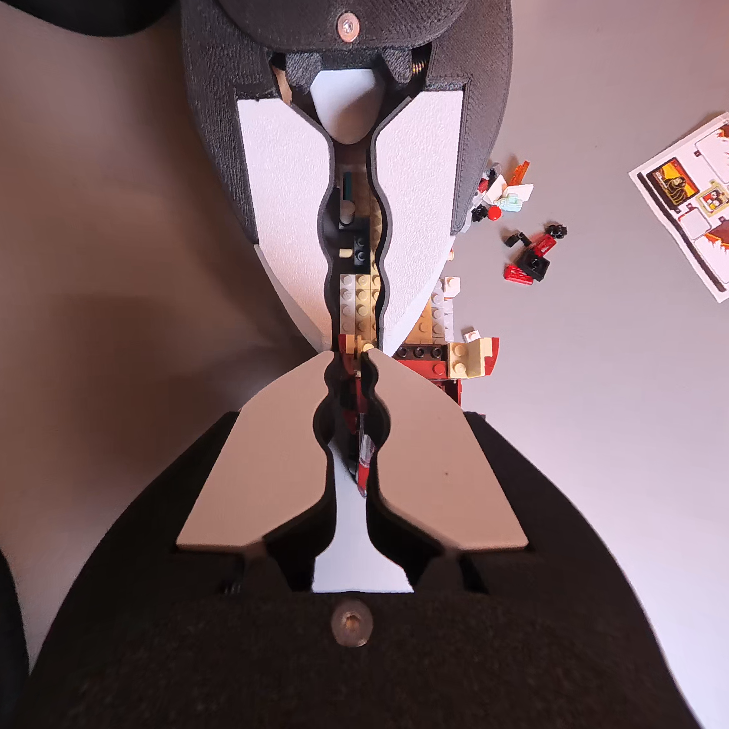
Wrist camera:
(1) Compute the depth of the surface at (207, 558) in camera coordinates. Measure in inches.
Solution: 2.3 inches, roughly.
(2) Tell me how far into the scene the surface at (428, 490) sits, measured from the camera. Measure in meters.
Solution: About 0.073 meters from the camera.
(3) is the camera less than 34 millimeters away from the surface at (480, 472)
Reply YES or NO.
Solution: NO.
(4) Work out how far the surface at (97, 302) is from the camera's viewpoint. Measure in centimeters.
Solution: Close to 18.8 centimeters.
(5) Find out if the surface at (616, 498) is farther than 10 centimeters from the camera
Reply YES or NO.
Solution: YES.
